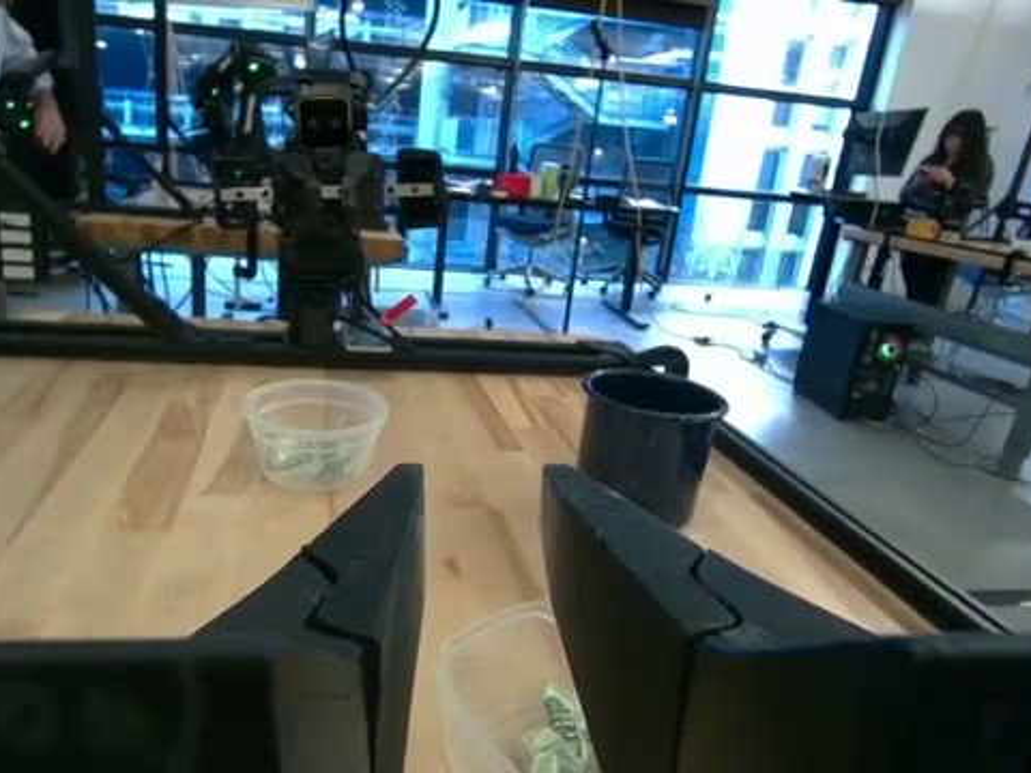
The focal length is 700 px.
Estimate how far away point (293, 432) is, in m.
0.474
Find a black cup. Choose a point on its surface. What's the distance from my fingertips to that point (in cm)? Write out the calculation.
Where the fingertips would meet: pixel (500, 503), depth ≈ 10.9 cm
Black cup: pixel (658, 471), depth ≈ 46.9 cm
Ahead = object depth − fingertip depth = 46.9 − 10.9 = 36.0 cm
Right of the fingertips ≈ 14.1 cm
Down from the fingertips ≈ 4.0 cm
Straight-line distance = √(ahead² + right² + down²) = √(36.0² + 14.1² + 4.0²) = 38.9 cm
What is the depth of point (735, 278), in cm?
466.6
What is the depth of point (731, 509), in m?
0.527
